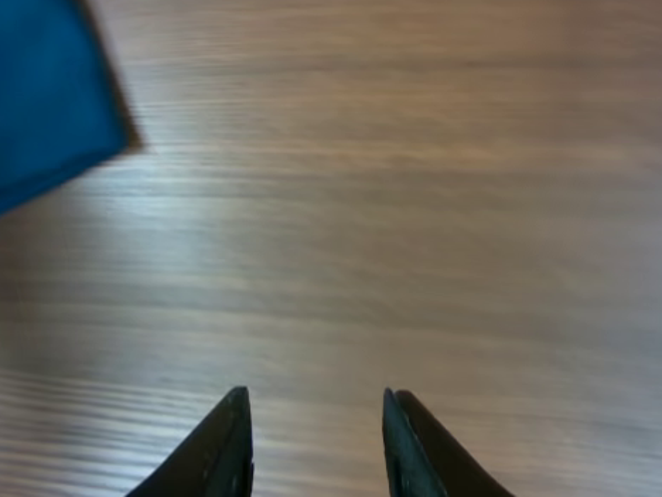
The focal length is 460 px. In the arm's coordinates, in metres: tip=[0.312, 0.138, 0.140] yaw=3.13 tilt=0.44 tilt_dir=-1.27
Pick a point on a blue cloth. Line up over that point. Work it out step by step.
Blue cloth: pixel (0, 121)
Spot straight below the gripper: (370, 303)
Error right in the image ≈ -0.223 m
Error up in the image ≈ 0.104 m
Image right, in the arm's axes = (cos(yaw), sin(yaw)) = (cos(3.13), sin(3.13)) = (-1.000, 0.012)
Image up, in the arm's axes = (-sin(yaw), cos(yaw)) = (-0.012, -1.000)
Move = error right * image right + error up * image up = -0.223 * (-1.000, 0.012) + 0.104 * (-0.012, -1.000) = (0.222, -0.107) m
New position = tip + move = (0.312, 0.138) + (0.222, -0.107) = (0.534, 0.031) m
Length of the move = sqrt(0.222^2 + (-0.107)^2) = 0.246 m
Already lined up (within 0.02 m)? 0.246 >= 0.02, so no
